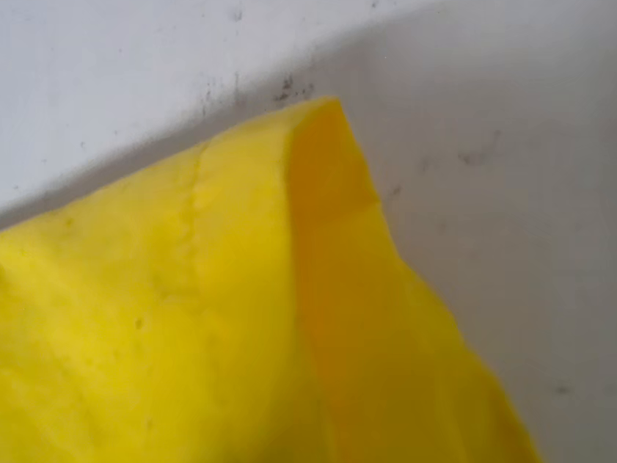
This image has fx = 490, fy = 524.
Which is at less depth: point <54, 163> or point <169, 334>? Reply in plain English.
Answer: Of point <54, 163> and point <169, 334>, the one in front from the camera's view is point <169, 334>.
For this image, is the camera closer to point <118, 153> or not, when compared with point <458, 296>?
Answer: No
How far is point <522, 133> from me, looking through this camera (cm)? Reply in plain English.
Answer: The z-distance from the camera to point <522, 133> is 11.9 cm.
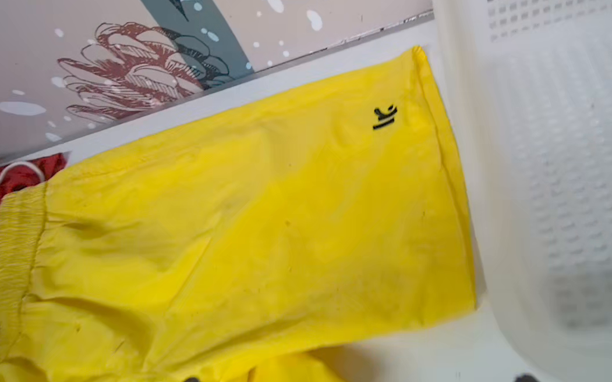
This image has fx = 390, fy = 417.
Which is at less depth: point <580, 204> or point <507, 58>? Reply in plain English.
Answer: Of point <580, 204> and point <507, 58>, the one in front from the camera's view is point <580, 204>.
For this image, is the camera closer to point <333, 335> or not, when compared with point <59, 294>?
Answer: Yes
How far is point <74, 336> from me, looking through this camera (cm)? Reply in plain English.
Answer: The z-distance from the camera to point <74, 336> is 40.0 cm.
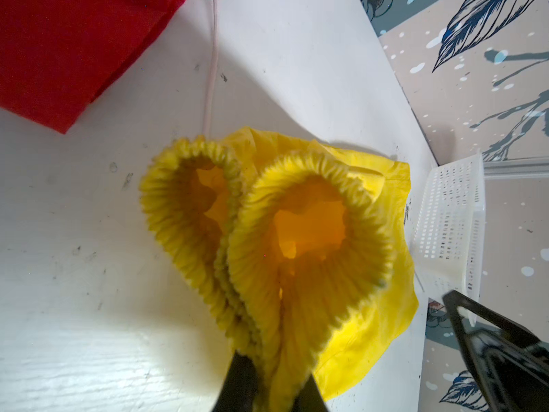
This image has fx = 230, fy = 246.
Which is at less depth: point <116, 21> or point <176, 73>? Reply in plain English.
Answer: Of point <116, 21> and point <176, 73>, the one in front from the camera's view is point <116, 21>.
For this image, is the camera closer to point <9, 308> or not, when compared with point <447, 304>?
Answer: Yes
How far is point <145, 58> from me, looking through this camera (cm)? Reply in plain English.
Answer: The z-distance from the camera to point <145, 58> is 14.7 cm.
